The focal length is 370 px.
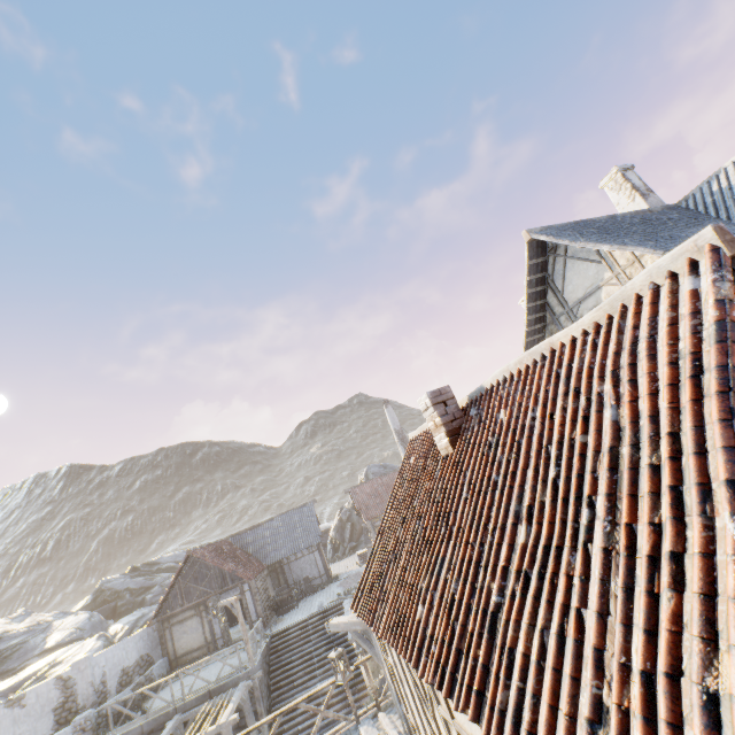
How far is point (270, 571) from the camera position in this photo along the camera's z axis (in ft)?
91.8

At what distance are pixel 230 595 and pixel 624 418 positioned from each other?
26073 millimetres

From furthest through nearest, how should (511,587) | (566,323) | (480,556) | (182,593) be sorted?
(182,593) → (566,323) → (480,556) → (511,587)

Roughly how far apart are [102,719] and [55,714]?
2148mm

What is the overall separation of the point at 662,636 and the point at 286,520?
3131cm

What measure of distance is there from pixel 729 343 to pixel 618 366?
3.30 feet

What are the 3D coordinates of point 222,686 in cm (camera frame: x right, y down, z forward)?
(-645, 1416, 1633)

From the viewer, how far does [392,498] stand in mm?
9062

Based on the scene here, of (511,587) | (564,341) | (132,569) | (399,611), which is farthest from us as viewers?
(132,569)

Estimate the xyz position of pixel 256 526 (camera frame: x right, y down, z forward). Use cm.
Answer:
(-915, 1313, 3033)

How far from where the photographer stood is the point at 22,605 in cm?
7775

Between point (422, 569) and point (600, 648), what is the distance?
3441 mm

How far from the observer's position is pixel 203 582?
22.6 meters

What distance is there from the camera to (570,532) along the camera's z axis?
3.22m

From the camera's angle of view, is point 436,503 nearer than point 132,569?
Yes

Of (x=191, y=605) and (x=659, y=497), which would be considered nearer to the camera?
(x=659, y=497)

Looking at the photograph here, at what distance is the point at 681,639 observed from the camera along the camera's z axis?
2.13 meters

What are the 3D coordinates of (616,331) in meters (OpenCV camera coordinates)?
(2.64, -0.38, 3.91)

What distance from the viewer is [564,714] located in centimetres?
251

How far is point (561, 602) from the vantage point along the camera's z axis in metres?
2.97

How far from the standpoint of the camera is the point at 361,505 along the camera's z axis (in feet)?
101

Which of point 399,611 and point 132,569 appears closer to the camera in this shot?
point 399,611

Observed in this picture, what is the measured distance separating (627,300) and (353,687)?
20.8 m
